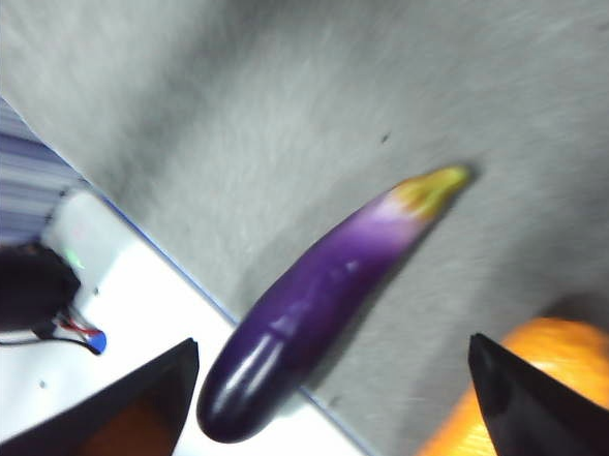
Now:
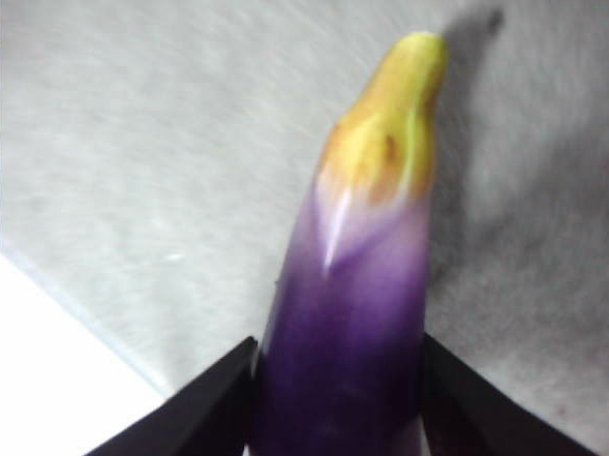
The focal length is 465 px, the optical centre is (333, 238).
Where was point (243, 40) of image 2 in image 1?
[285, 151]
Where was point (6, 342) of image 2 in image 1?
[157, 307]
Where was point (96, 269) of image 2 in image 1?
[211, 260]
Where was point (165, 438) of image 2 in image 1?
on the gripper
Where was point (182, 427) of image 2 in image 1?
on the gripper
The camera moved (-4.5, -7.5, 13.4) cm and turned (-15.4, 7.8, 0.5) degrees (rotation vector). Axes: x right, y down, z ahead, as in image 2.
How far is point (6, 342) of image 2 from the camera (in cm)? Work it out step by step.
In image 1: (157, 307)
Lens distortion: small
Without the rotation = (157, 307) rotated by (15.4, -7.8, -0.5) degrees = (81, 183)
Shift in y = 183 − 342 = -159 px
Pixels from centre = 183 − 238 = -55 px
Depth = (focal length × move down − pixels from centre × move ahead) / shift = (465 × (-7.5) − (-55) × 13.4) / (-159) = (-3487.5 − (-737)) / (-159) = -2750.5 / (-159) = 17.3 cm
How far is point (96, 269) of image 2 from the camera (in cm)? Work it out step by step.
In image 1: (211, 260)
Lens distortion: small
Without the rotation = (211, 260) rotated by (15.4, -7.8, -0.5) degrees = (136, 133)
Shift in y = 133 − 269 = -136 px
Pixels from centre = 133 − 238 = -105 px
Depth = (focal length × move down − pixels from centre × move ahead) / shift = (465 × (-7.5) − (-105) × 13.4) / (-136) = (-3487.5 − (-1407)) / (-136) = -2080.5 / (-136) = 15.3 cm
